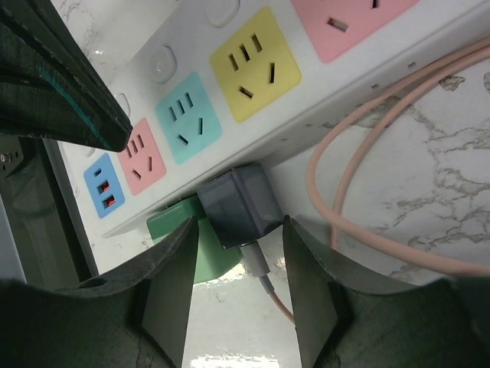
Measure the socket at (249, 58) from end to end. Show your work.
True size ≈ 3.3 cm
Edges: (236, 31), (271, 102)
Apparent size = √((271 − 236)² + (102 − 31)²) = 79 px
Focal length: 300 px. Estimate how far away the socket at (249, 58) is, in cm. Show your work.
Distance = focal length × true size / apparent size = 300 × 3.3 / 79 = 12.5 cm
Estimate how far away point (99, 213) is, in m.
0.20
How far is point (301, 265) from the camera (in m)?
0.10
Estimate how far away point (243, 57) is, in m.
0.12
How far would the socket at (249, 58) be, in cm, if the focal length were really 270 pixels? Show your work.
Distance = focal length × true size / apparent size = 270 × 3.3 / 79 = 11.3 cm
